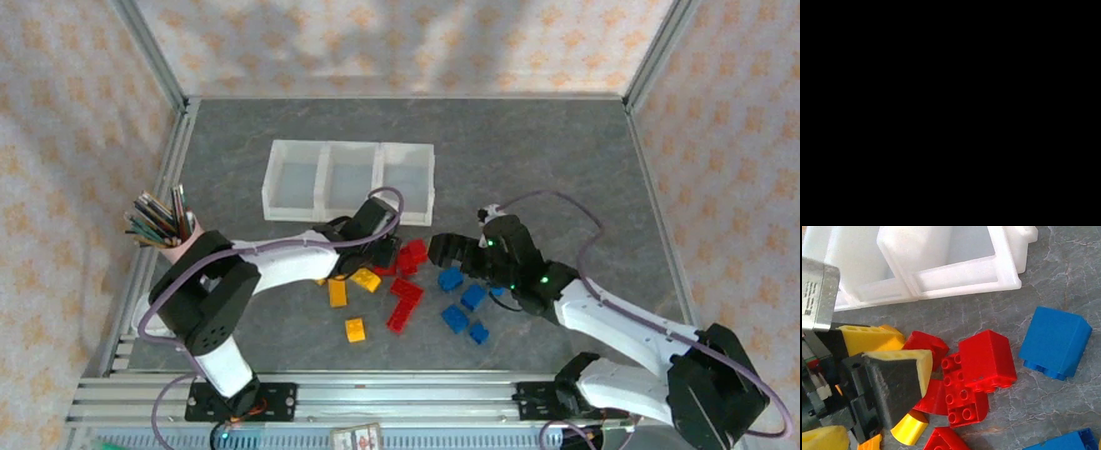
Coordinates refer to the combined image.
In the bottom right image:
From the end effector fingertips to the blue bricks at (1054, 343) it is 9 cm.
